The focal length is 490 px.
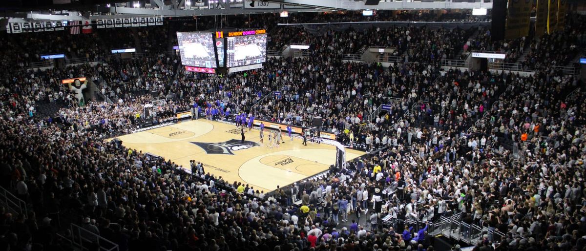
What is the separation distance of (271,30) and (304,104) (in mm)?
15396

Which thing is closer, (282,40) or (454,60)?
(454,60)

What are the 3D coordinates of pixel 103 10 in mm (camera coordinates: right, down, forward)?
(-8128, -4906, 21188)

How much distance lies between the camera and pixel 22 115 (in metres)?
35.3

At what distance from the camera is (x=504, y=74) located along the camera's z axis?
31.3 metres

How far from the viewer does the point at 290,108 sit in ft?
120

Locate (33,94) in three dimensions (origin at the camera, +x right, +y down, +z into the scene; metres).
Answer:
(-20.62, -2.42, 39.28)

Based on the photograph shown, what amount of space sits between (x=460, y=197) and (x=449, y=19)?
891 inches

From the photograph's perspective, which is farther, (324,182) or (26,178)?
(324,182)

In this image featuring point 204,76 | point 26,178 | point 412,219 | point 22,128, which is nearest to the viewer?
point 26,178

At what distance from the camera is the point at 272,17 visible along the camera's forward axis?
4975 centimetres

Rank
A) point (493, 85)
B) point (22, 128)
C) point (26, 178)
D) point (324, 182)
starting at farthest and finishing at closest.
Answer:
point (493, 85), point (22, 128), point (324, 182), point (26, 178)

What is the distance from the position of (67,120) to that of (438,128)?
25535 mm

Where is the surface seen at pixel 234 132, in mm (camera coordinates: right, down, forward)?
(-4232, 509, 35562)

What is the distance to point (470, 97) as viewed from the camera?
29.6 metres

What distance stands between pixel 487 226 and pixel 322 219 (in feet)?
19.9

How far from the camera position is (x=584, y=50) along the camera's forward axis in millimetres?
28625

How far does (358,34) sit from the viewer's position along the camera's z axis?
41.3 meters

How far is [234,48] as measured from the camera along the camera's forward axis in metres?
29.4

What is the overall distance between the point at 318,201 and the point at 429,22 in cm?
2221

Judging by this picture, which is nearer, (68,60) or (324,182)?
(324,182)

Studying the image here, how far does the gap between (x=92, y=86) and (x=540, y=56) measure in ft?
118

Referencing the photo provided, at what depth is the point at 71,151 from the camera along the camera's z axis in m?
20.7
